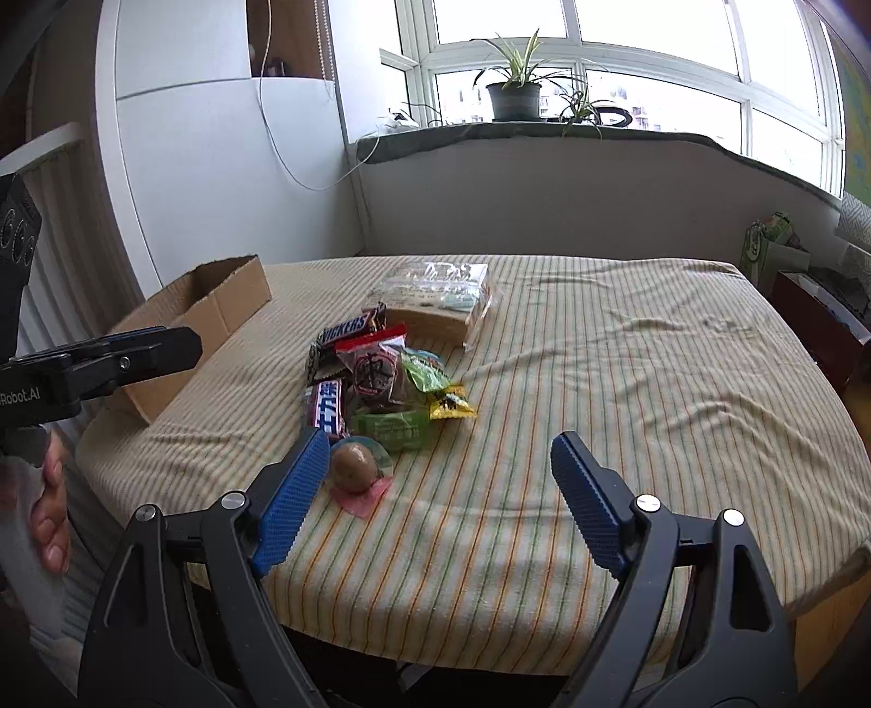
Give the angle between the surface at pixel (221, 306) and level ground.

85°

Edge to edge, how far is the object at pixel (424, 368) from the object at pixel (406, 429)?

1.4 cm

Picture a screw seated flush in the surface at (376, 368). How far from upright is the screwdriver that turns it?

17°

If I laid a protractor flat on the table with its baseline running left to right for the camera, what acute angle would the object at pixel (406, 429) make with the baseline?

3°

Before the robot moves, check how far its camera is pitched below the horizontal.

37°

